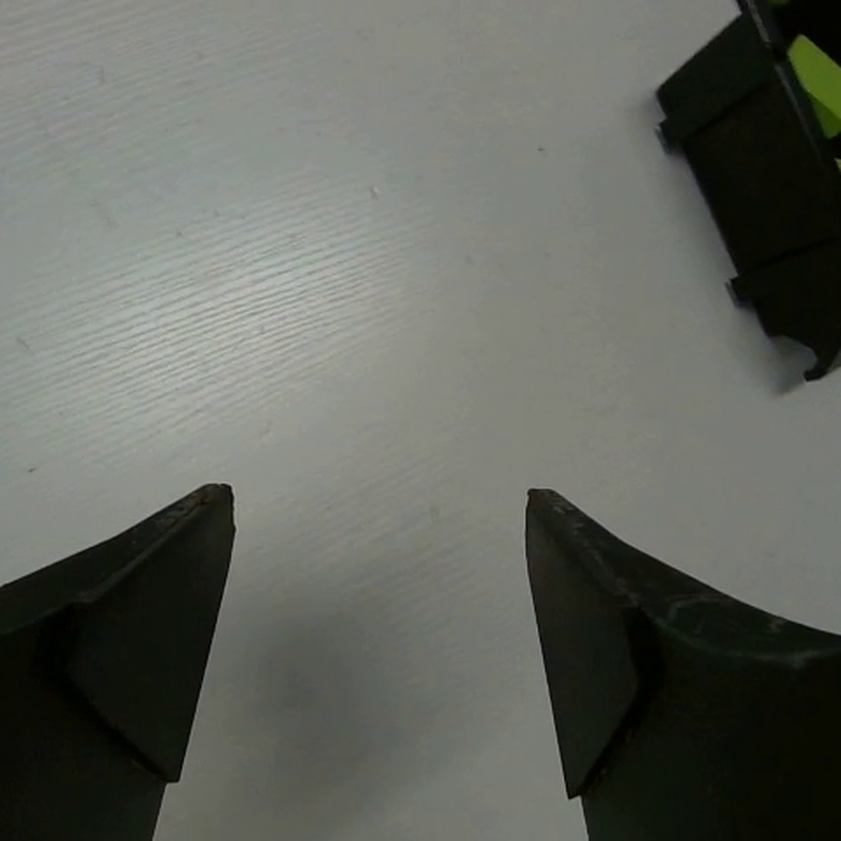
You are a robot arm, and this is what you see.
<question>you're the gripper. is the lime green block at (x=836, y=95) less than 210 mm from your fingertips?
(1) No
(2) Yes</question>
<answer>1</answer>
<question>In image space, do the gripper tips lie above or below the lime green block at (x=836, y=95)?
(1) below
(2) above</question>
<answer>1</answer>
